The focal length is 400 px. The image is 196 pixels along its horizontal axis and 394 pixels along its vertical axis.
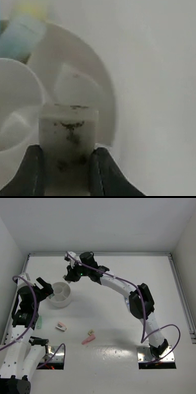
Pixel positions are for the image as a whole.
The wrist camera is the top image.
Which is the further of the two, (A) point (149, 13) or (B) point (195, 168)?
(A) point (149, 13)

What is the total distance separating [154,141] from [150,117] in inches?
0.87

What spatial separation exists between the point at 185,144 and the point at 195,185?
0.04m

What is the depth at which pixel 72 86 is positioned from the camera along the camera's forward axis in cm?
31.4

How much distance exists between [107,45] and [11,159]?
0.563 ft

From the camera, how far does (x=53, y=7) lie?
399 millimetres

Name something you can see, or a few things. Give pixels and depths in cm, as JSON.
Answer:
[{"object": "small smudged white block", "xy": [69, 135], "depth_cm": 13.7}]

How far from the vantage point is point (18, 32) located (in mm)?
262

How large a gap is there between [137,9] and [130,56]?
0.164 ft

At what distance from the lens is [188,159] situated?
1.113 ft

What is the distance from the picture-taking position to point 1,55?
27.4 centimetres

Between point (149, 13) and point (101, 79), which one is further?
point (149, 13)

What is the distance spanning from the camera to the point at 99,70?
0.29 meters

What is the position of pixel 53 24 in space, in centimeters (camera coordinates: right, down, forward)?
(-3.2, -5.2, 28.4)

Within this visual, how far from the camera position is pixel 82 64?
0.997 ft

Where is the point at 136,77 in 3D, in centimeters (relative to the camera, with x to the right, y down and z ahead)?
(3.5, -1.8, 36.7)

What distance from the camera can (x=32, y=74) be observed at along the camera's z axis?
0.25 m
